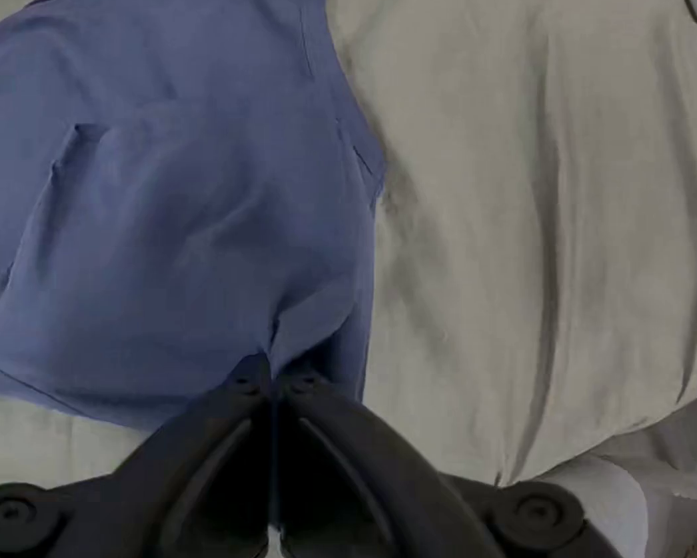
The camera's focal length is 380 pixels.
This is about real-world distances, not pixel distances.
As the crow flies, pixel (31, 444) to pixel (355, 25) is 33.4 cm.
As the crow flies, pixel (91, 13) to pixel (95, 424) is 35.1 cm.
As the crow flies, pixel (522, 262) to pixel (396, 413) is 8.8 cm.
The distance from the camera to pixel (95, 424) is 15.6 cm.
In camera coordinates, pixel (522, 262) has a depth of 17.0 cm.
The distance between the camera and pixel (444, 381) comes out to 15.7 cm.
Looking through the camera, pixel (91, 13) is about 23.1 cm away.
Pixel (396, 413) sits 15.4 cm from the camera.
